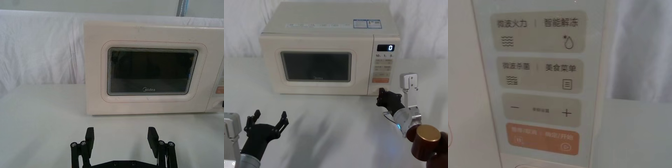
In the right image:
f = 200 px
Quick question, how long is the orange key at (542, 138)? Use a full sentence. The estimate for the length of the orange key at (542, 138) is 58 millimeters.
